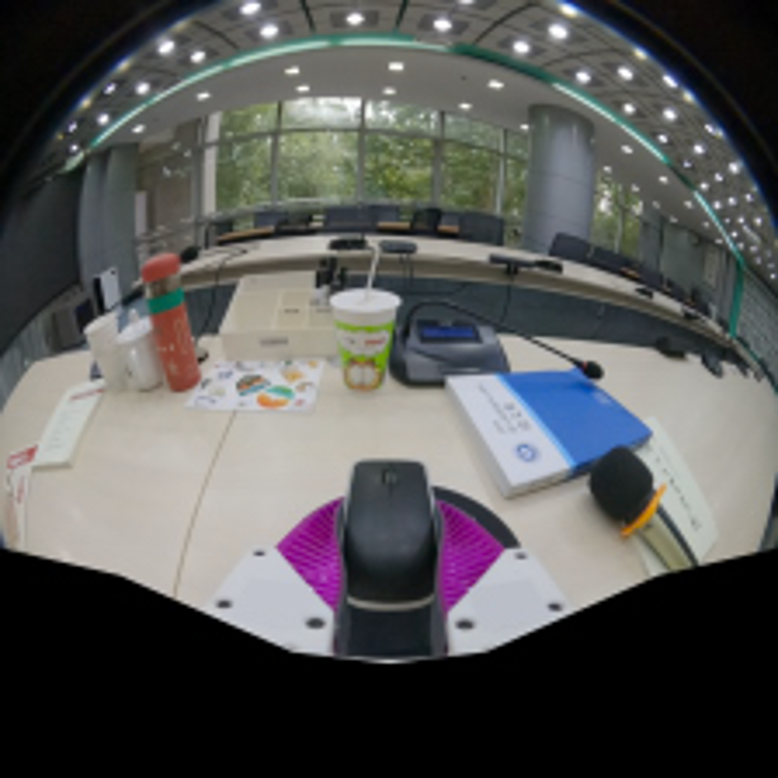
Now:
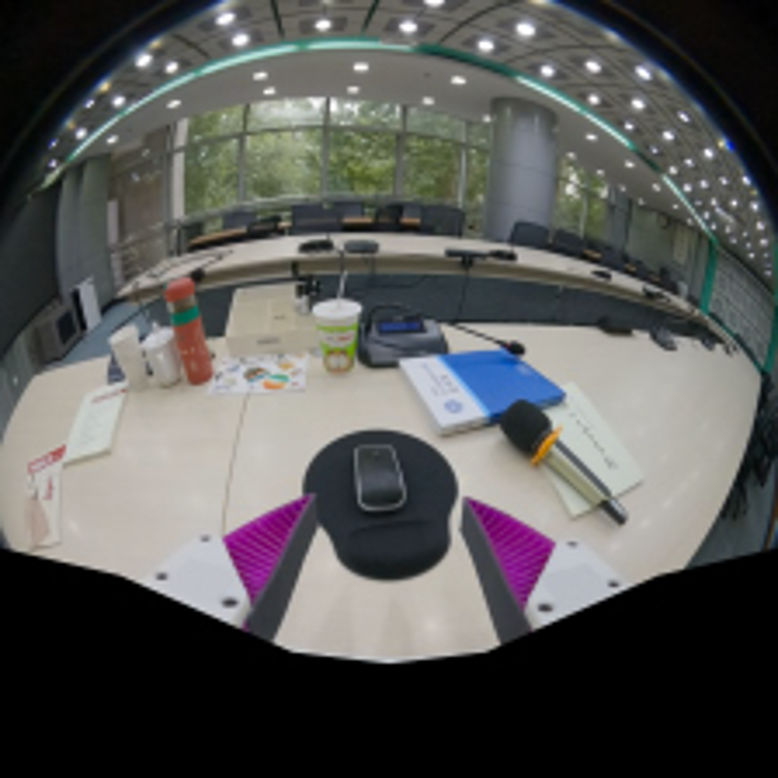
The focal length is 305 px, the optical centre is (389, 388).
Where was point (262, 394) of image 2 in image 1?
[254, 412]
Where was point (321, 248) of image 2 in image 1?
[353, 245]
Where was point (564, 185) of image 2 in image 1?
[598, 201]
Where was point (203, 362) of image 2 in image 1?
[185, 364]
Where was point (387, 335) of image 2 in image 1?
[430, 343]
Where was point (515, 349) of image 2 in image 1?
[592, 371]
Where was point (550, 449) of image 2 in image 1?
[651, 517]
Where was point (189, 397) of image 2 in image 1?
[166, 407]
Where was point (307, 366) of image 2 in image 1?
[320, 378]
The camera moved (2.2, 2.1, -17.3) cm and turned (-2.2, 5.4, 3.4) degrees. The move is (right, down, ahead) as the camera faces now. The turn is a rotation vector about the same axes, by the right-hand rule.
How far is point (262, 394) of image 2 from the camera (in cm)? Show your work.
In image 1: (254, 412)
Lens distortion: too large to triangulate
Estimated depth ≈ 54.7 cm
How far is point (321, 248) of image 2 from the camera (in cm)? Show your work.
In image 1: (353, 245)
Lens distortion: too large to triangulate
Estimated depth ≈ 158.2 cm
